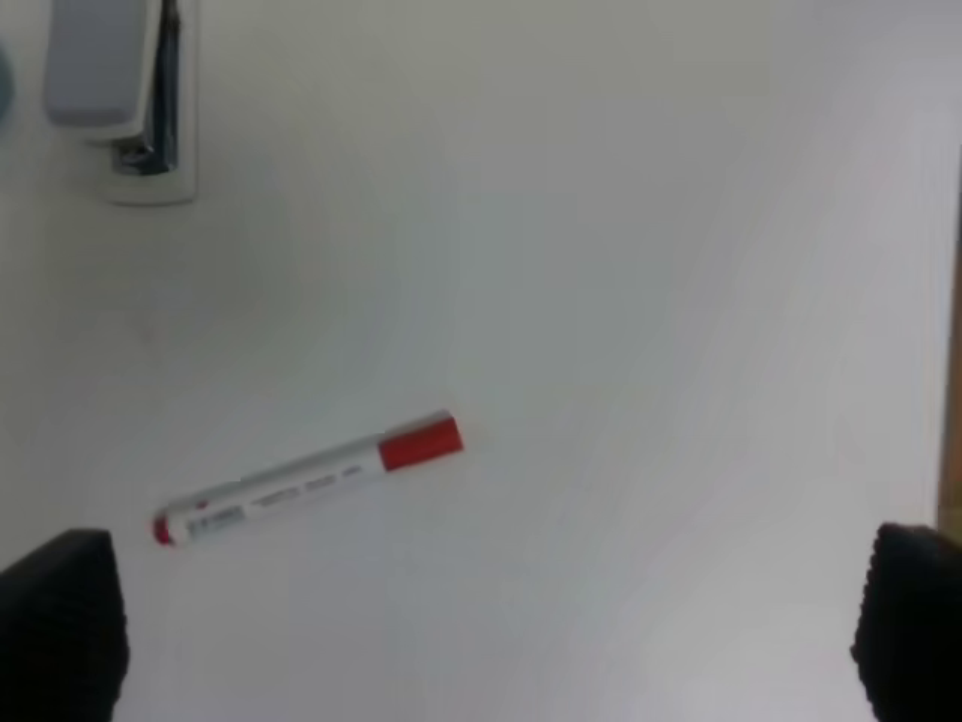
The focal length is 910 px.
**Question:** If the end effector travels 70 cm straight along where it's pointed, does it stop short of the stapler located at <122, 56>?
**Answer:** no

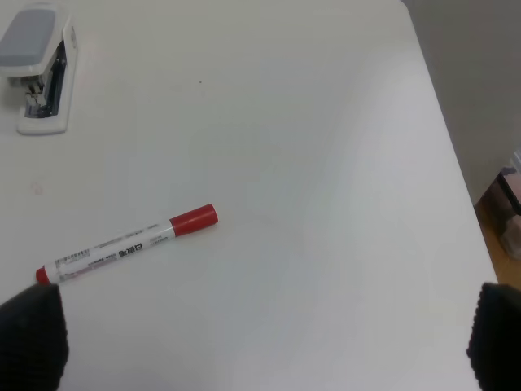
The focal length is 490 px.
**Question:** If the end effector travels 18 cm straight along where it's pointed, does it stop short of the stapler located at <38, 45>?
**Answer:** yes

